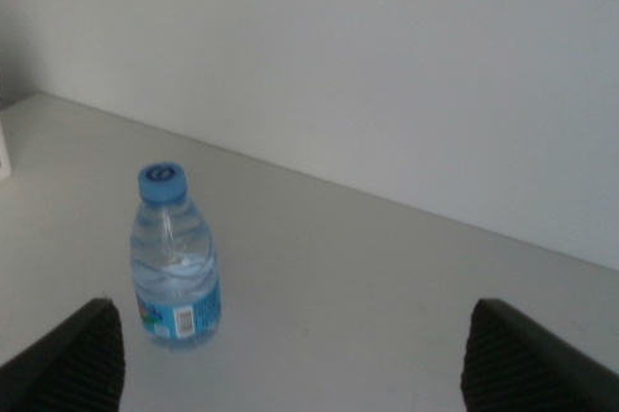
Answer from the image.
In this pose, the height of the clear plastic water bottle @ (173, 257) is 168 mm.
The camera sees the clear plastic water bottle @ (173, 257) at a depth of 393 mm.
